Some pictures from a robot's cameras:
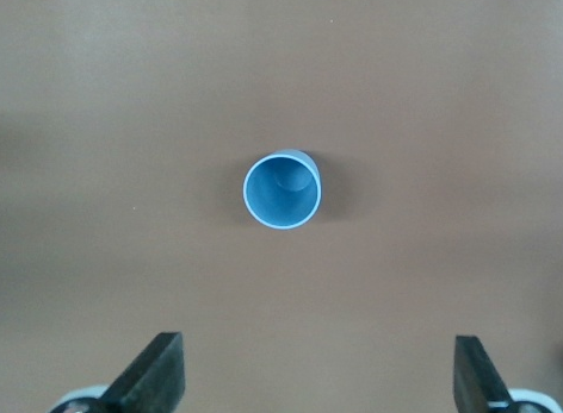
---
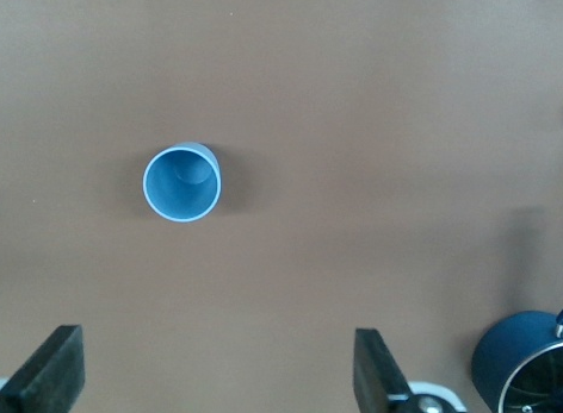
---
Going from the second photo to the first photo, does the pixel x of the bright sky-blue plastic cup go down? no
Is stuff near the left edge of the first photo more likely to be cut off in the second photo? yes
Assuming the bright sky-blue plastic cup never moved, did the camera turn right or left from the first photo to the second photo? right
